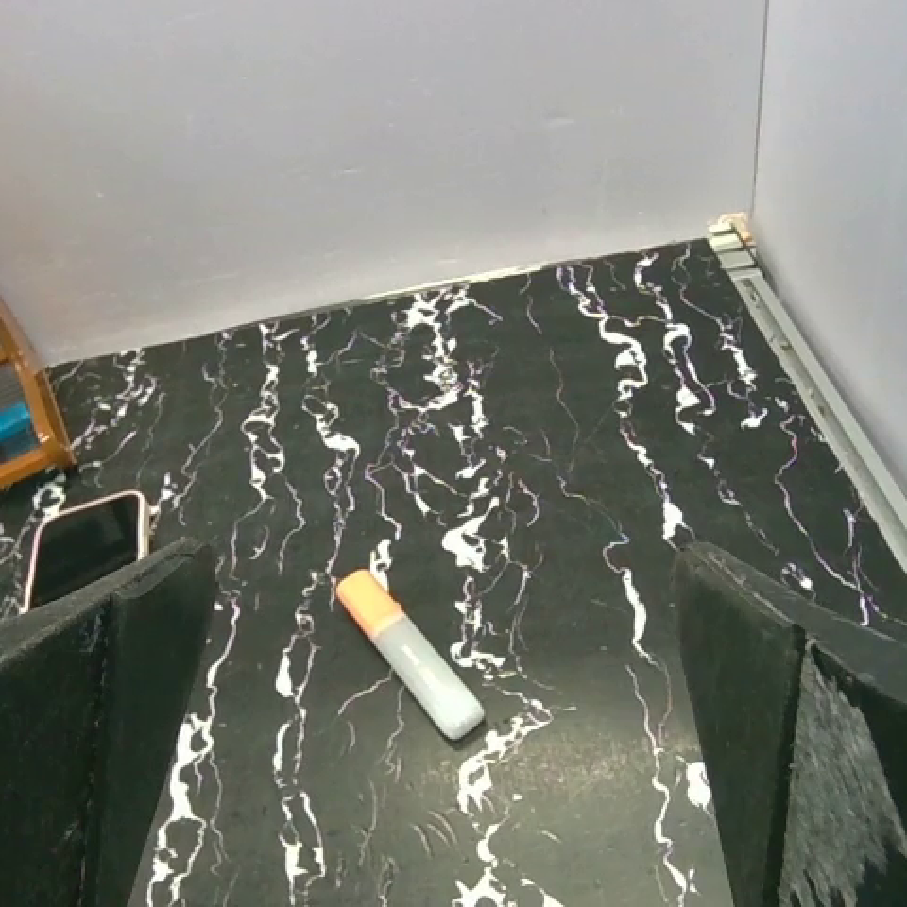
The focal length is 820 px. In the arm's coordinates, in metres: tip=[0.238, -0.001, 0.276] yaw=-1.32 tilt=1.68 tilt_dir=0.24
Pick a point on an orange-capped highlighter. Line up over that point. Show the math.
Orange-capped highlighter: at (410, 652)
Spot straight below the gripper: below the image
Offset right in the image ≈ -0.071 m
Offset up in the image ≈ 0.148 m
Image right, in the arm's axes = (cos(yaw), sin(yaw)) = (cos(-1.32), sin(-1.32)) = (0.248, -0.969)
Image up, in the arm's axes = (-sin(yaw), cos(yaw)) = (0.969, 0.248)
Move = offset right · image right + offset up · image up = -0.071 · (0.248, -0.969) + 0.148 · (0.969, 0.248) = (0.126, 0.106) m
Goal = tip + move = (0.238, -0.001) + (0.126, 0.106) = (0.364, 0.105) m
Distance to move = √(0.126² + 0.106²) = 0.165 m
Lined up to begin with (within 0.02 m)? 0.165 ≥ 0.02, so no
